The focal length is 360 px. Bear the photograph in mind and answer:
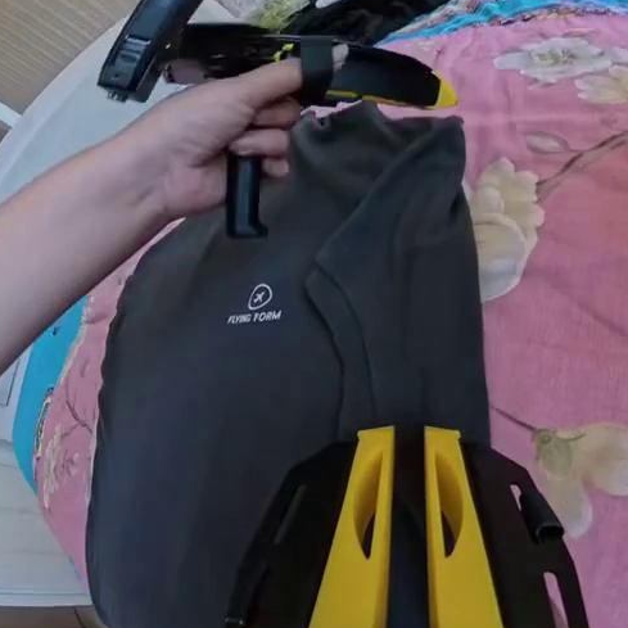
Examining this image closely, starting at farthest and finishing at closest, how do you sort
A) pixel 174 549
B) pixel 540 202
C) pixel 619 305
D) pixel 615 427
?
1. pixel 174 549
2. pixel 540 202
3. pixel 619 305
4. pixel 615 427

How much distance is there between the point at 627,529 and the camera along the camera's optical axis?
0.089 metres

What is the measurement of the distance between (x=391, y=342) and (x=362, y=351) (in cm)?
2.0

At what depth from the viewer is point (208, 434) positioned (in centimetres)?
28.1

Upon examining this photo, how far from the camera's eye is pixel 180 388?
34.4 centimetres

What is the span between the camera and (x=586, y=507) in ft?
0.344

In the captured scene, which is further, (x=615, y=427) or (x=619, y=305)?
(x=619, y=305)

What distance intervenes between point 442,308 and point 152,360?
1.095ft

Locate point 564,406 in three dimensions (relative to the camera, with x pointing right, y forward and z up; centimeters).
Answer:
(11.6, 13.6, -3.7)

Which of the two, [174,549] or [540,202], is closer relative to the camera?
[540,202]

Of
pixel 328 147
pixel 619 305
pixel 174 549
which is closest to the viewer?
pixel 619 305

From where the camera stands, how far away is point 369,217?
0.904 ft

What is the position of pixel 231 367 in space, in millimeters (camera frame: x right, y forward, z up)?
(-72, 311, -43)

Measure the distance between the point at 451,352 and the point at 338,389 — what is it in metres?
0.075

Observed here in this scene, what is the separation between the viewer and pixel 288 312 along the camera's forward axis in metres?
0.300

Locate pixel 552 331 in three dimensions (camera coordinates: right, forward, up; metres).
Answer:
(0.121, 0.160, -0.003)

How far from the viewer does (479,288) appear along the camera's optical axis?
193 mm

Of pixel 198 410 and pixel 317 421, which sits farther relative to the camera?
pixel 198 410

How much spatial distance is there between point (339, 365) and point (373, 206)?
0.420ft

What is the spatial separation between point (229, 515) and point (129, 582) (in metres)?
0.184

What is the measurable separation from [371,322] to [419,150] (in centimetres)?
15.3

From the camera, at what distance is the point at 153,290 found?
1.552 feet

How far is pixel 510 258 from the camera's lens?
0.648ft
